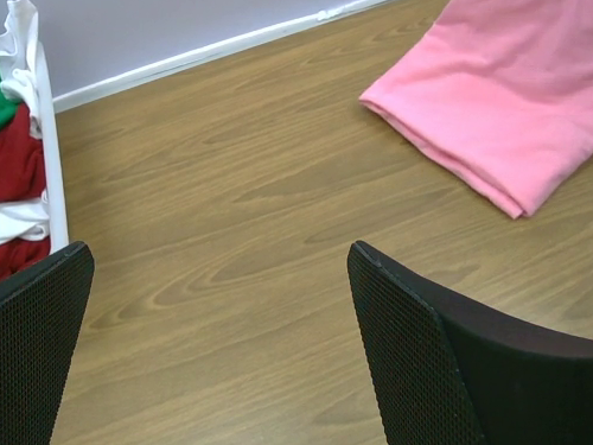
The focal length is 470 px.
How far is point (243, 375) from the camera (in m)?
0.381
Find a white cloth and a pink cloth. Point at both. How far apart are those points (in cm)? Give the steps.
White cloth: at (21, 218), depth: about 44.8 cm
Pink cloth: at (501, 94), depth: about 46.9 cm
Gap in the image plane: about 49.4 cm
Depth gap = 46.9 - 44.8 = 2.1 cm
Total distance = sqrt(gap in the image plane^2 + depth gap^2) = sqrt(49.4^2 + 2.1^2) = 49.4 cm
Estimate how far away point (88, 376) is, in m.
0.401
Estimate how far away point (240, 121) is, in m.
0.551
